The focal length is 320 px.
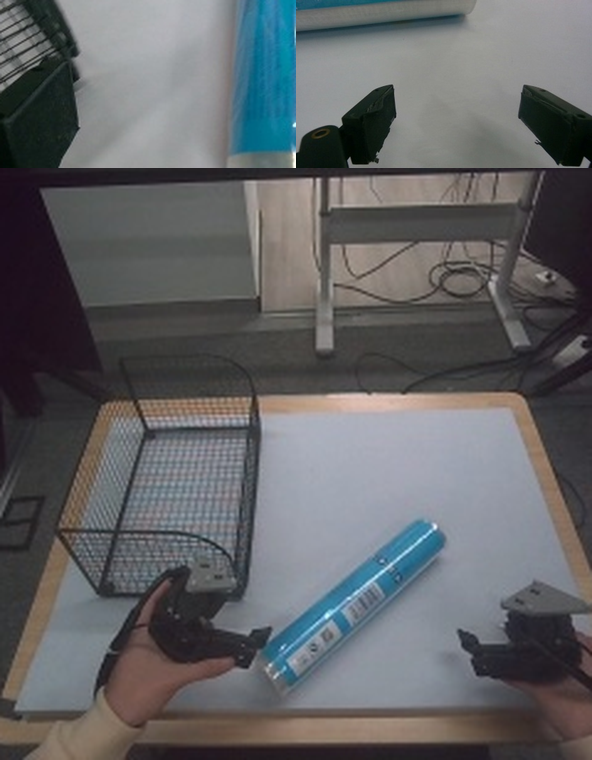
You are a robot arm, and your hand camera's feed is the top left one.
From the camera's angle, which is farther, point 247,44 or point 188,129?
point 188,129

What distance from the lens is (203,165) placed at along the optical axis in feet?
0.552

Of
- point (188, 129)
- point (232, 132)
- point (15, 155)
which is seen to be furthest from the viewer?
point (188, 129)

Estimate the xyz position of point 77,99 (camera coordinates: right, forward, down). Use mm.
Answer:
(-39, 180, 9)

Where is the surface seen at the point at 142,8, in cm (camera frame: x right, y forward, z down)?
(-0.3, 20.2, -4.8)

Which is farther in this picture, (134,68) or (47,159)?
(134,68)

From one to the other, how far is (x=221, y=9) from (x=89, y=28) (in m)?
0.085

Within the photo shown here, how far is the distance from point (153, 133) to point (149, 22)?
70mm

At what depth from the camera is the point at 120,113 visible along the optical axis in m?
0.178

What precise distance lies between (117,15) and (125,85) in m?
0.047

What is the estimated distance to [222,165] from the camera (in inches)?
6.62

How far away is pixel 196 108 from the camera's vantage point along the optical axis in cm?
18.0

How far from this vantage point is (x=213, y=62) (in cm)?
19.1

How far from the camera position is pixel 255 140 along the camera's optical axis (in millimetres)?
132

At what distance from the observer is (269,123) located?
13.0 centimetres

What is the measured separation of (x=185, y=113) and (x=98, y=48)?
0.211 ft

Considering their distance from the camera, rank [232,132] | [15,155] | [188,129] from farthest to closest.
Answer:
[188,129] → [232,132] → [15,155]

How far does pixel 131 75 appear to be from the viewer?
186mm

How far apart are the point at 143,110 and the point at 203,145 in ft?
0.126

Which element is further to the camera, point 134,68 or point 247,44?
point 134,68

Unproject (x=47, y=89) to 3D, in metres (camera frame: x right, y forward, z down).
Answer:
(-0.027, 0.087, 0.002)

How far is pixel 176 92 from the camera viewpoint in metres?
0.183

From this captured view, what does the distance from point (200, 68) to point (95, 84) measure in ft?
0.205
